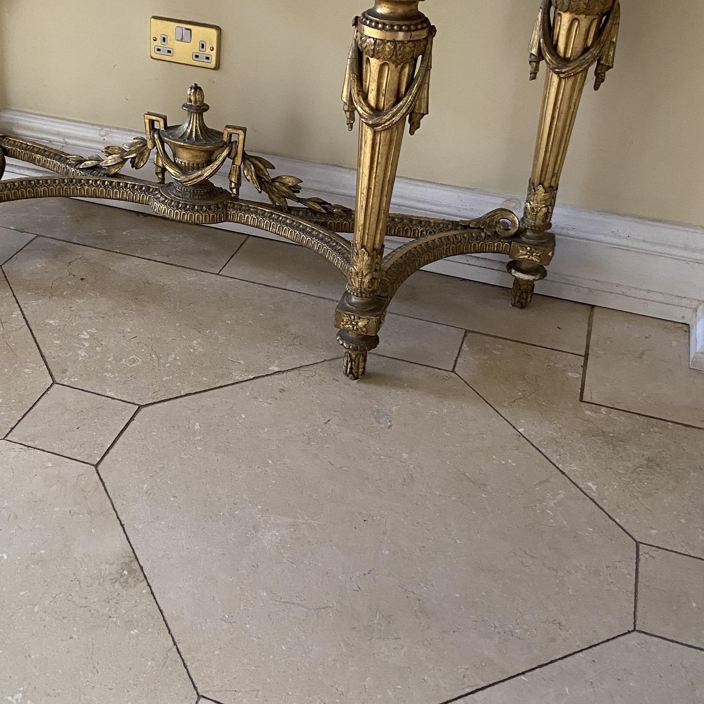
* **the octagonal floor tile located at <361, 544> distance to camera:** 158 cm
